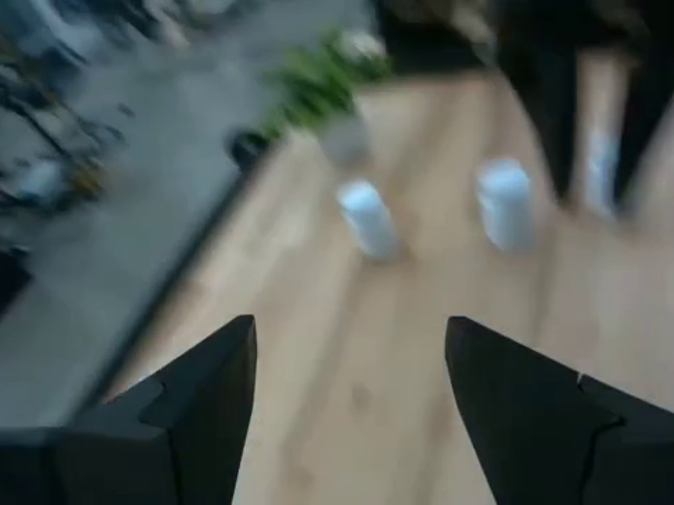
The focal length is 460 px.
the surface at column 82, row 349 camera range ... 186 cm
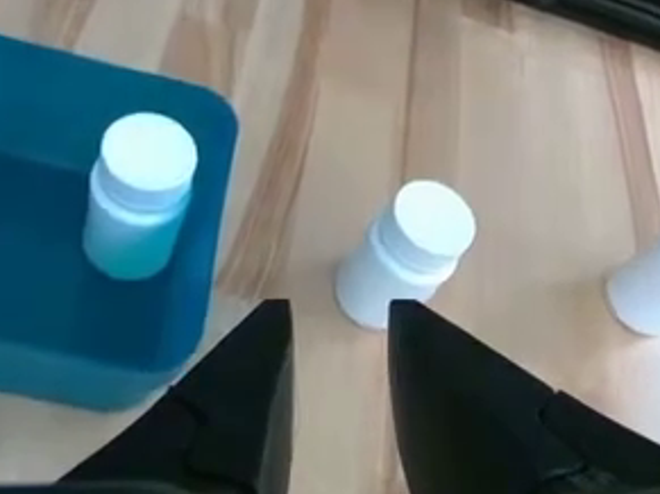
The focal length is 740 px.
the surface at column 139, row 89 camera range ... 29 cm
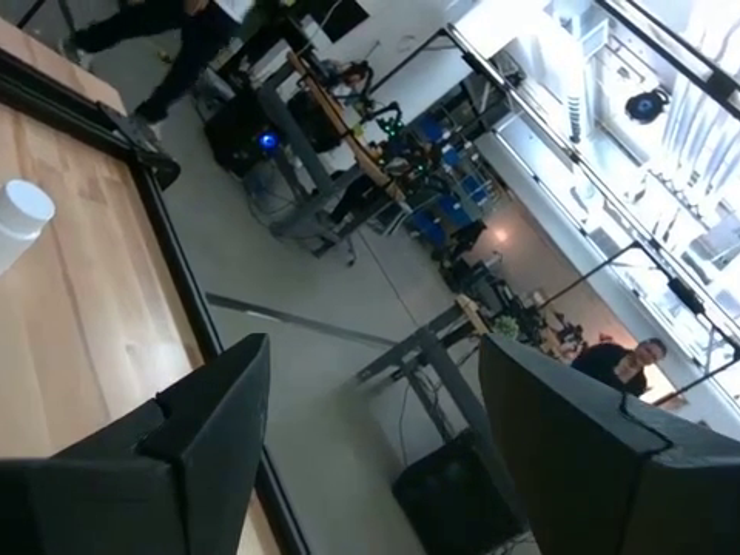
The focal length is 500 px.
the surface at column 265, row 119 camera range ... 334 cm
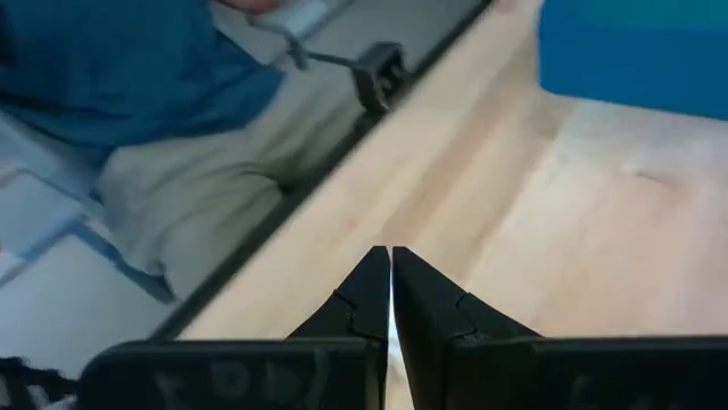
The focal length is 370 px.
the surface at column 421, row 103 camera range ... 35 cm
